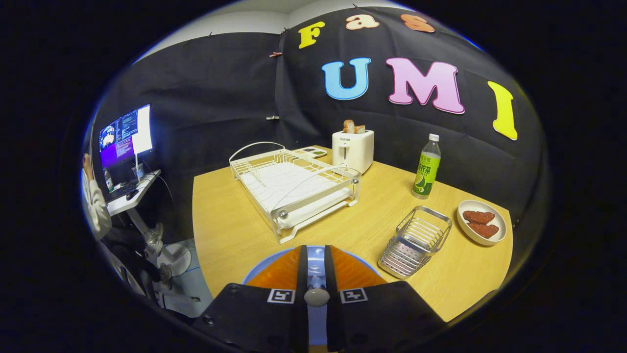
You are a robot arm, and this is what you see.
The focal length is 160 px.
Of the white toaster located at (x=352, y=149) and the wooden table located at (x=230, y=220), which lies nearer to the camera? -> The wooden table.
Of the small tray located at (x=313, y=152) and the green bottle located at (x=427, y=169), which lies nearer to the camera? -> The green bottle.
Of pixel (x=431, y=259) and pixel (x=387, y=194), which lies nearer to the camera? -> Pixel (x=431, y=259).
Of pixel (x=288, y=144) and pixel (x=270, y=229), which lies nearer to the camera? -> Pixel (x=270, y=229).
